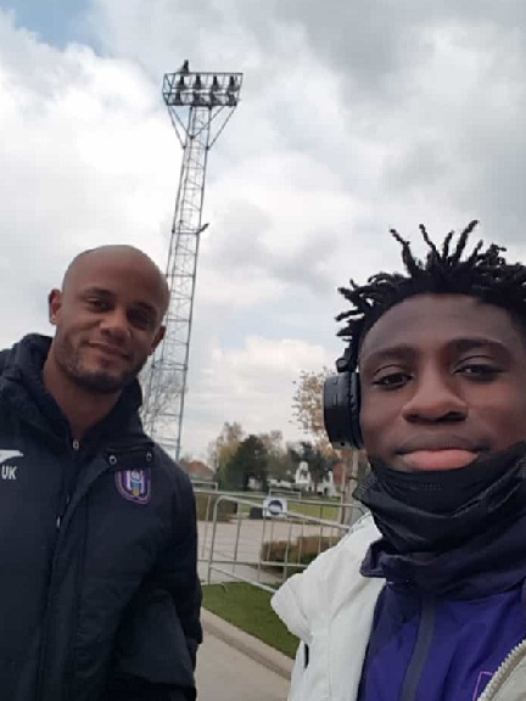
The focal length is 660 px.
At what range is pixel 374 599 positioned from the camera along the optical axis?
4.46 ft

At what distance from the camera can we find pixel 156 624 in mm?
1667

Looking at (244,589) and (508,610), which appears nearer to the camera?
(508,610)

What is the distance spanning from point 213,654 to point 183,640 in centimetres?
447

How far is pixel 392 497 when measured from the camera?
1251 mm

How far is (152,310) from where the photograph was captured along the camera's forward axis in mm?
1896

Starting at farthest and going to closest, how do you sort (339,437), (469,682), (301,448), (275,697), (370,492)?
(301,448)
(275,697)
(339,437)
(370,492)
(469,682)

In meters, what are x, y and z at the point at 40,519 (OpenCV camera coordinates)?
(-0.52, 0.39, 1.52)

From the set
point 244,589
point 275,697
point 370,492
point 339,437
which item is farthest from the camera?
point 244,589

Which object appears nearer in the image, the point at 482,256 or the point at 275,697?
the point at 482,256

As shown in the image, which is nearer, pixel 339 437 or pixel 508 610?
pixel 508 610

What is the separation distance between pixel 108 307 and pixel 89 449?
39 cm

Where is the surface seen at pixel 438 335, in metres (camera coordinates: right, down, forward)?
(0.34, -0.03, 1.29)

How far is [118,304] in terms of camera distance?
5.94ft

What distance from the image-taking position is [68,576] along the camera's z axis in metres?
1.50

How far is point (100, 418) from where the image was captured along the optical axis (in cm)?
179

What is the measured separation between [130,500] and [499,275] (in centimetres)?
102

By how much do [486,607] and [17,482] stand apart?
3.44 ft

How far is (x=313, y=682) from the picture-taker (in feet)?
4.16

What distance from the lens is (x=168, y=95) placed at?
31.2 m

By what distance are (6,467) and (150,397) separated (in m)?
25.9

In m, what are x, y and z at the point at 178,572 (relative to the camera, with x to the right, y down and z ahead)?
(-0.23, 0.61, 1.80)

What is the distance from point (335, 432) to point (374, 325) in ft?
0.96
